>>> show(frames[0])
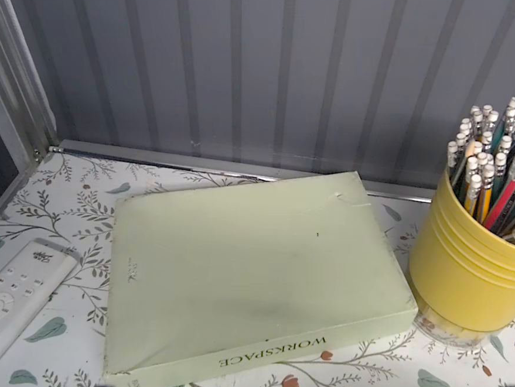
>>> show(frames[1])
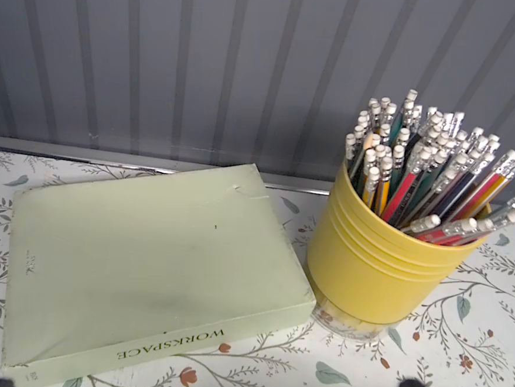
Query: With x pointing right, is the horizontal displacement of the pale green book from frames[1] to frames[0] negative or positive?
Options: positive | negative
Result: positive
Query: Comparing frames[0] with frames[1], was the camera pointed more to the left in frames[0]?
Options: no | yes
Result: yes
